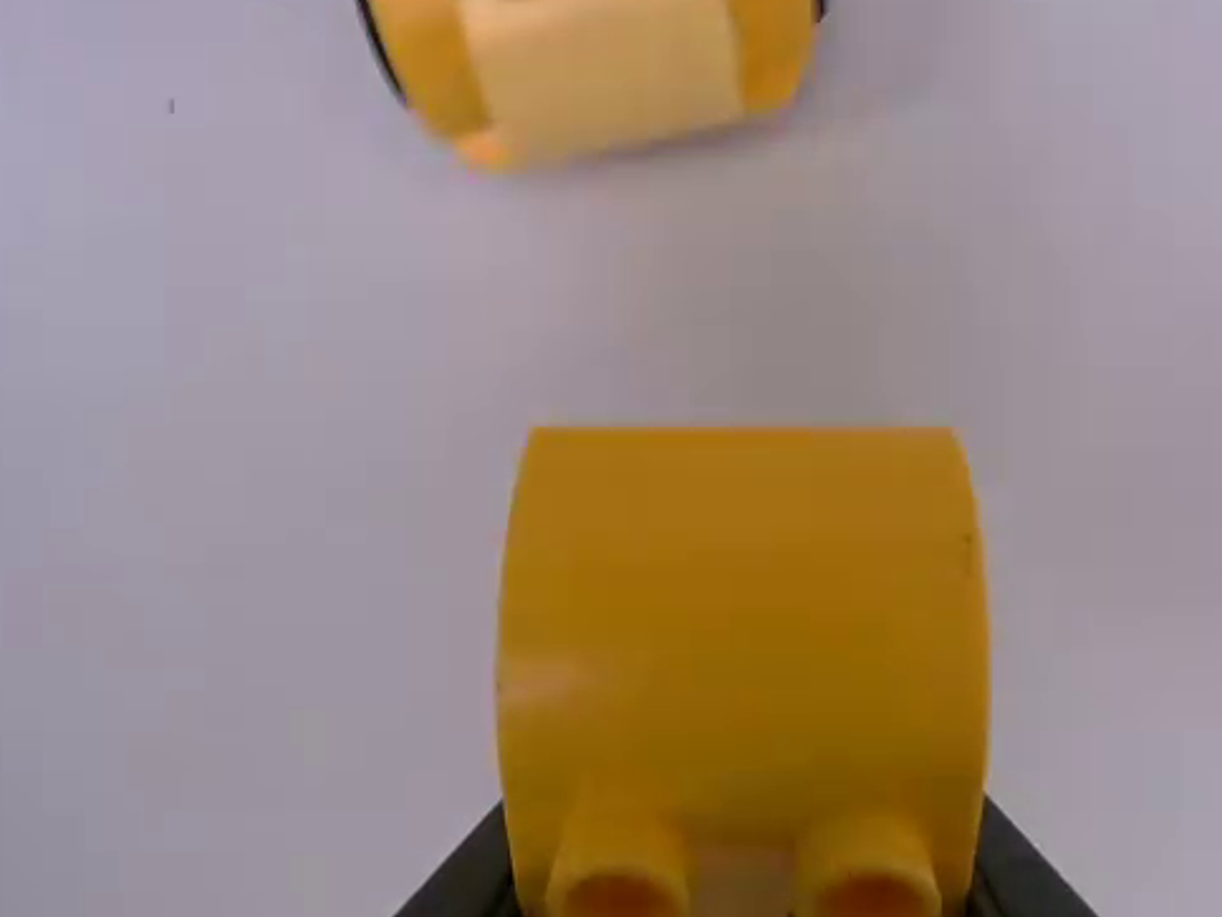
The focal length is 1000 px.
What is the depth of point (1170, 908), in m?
0.21
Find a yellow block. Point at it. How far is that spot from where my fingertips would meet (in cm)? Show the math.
Where the fingertips would meet: pixel (739, 822), depth ≈ 9.5 cm
Yellow block: pixel (743, 612), depth ≈ 6.2 cm
Ahead = object depth - fingertip depth = 6.2 - 9.5 = -3.3 cm
Right of the fingertips ≈ 0.0 cm
Down from the fingertips ≈ -2.5 cm
Straight-line distance = √(ahead² + right² + down²) = √((-3.3)² + 0.0² + (-2.5)²) = 4.1 cm
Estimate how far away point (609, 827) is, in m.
0.06
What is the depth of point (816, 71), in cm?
15.4
